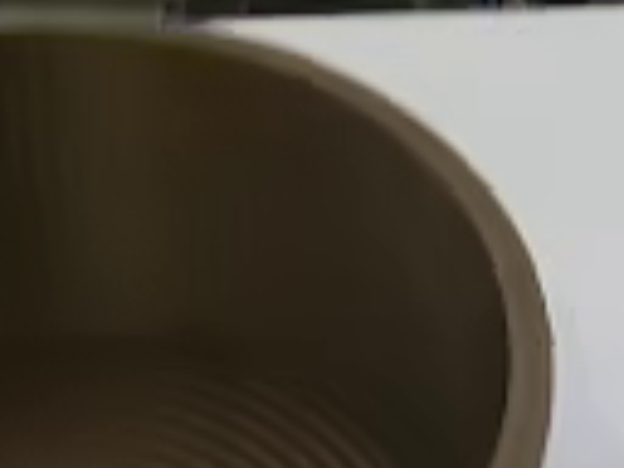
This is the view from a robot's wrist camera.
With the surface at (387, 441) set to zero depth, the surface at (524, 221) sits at 14.7 centimeters.
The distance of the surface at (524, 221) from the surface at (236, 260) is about 16.3 centimeters.
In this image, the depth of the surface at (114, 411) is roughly 33.3 centimeters.
